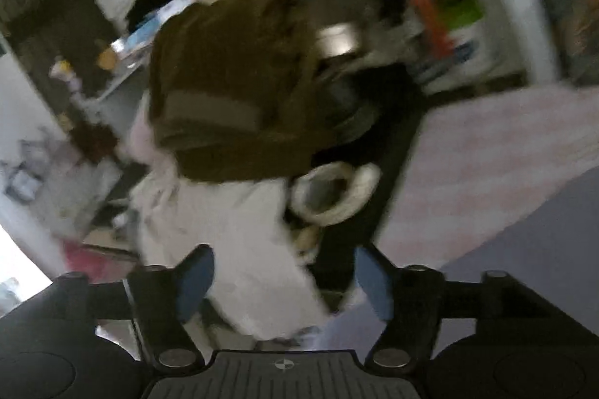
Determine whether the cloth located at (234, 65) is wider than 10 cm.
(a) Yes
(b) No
(a) Yes
